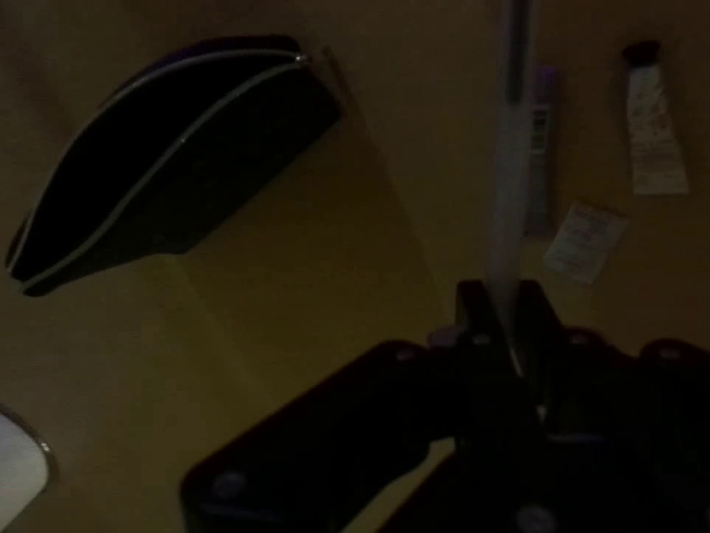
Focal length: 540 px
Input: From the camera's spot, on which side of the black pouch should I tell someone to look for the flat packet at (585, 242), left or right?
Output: right
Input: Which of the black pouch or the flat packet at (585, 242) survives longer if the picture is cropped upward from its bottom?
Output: the black pouch
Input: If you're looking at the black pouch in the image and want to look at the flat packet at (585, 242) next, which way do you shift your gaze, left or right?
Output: right
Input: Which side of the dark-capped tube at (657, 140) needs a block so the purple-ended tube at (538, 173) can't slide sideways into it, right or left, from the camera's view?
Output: left
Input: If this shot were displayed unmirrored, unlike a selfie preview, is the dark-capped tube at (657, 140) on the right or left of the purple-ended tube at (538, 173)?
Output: right
